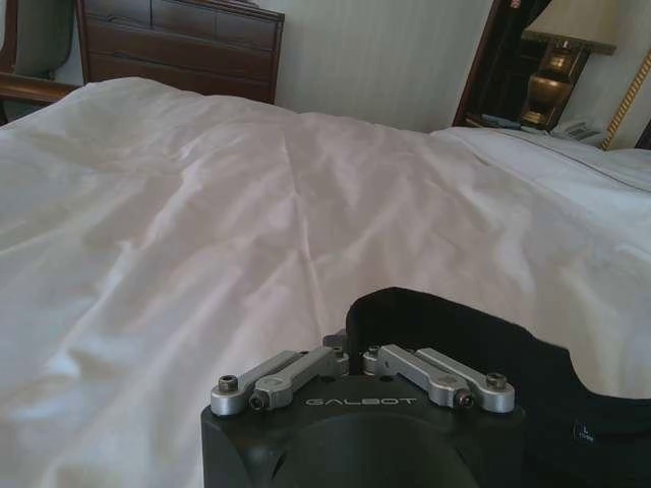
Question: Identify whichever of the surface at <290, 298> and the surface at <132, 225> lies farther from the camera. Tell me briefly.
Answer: I'd go with the surface at <132, 225>.

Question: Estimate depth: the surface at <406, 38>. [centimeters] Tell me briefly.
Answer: The surface at <406, 38> sits about 303.0cm away.

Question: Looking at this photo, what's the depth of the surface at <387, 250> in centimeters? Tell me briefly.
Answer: Around 54.0cm.

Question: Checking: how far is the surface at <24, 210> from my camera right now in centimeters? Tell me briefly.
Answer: The surface at <24, 210> sits about 44.3cm away.

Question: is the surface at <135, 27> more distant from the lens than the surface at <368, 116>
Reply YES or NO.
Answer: NO

